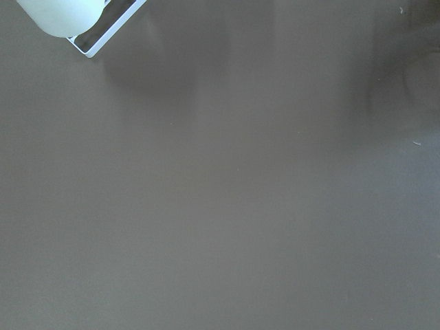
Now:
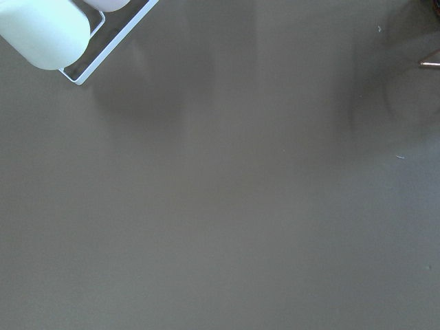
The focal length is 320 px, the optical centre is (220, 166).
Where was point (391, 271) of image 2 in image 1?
[402, 259]
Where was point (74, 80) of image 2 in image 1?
[85, 52]
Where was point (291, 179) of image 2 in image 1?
[304, 161]
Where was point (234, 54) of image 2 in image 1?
[251, 31]
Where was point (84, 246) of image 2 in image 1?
[91, 223]
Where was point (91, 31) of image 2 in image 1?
[105, 2]
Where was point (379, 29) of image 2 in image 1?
[401, 11]
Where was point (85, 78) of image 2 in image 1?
[96, 51]
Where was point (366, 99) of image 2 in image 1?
[385, 82]
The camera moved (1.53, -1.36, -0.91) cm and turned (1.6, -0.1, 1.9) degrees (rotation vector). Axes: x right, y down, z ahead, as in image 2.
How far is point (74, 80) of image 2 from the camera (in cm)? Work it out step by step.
Same point in image 1: (85, 52)
Lens distortion: small
Without the rotation = (85, 52) rotated by (-1.6, 0.1, -1.9) degrees = (83, 67)
Shift in y = 67 - 80 = -13 px
Pixels from centre = 67 - 166 = -99 px
Depth = (focal length * move down - pixels from centre * move ahead) / shift = (320 * (-1.36) - (-99) * (-0.91)) / (-13) = (-435.2 - 90.09) / (-13) = -525.29 / (-13) = 40.4 cm
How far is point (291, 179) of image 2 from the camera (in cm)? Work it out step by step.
Same point in image 1: (304, 161)
Lens distortion: small
Without the rotation = (304, 161) rotated by (-1.6, 0.1, -1.9) degrees = (305, 167)
Shift in x = 305 - 291 = 14 px
Pixels from centre = 305 - 220 = 85 px
Depth = (focal length * move right - pixels from centre * move ahead) / shift = (320 * 1.53 - 85 * (-0.91)) / 14 = (489.6 - (-77.35)) / 14 = 566.95 / 14 = 40.5 cm
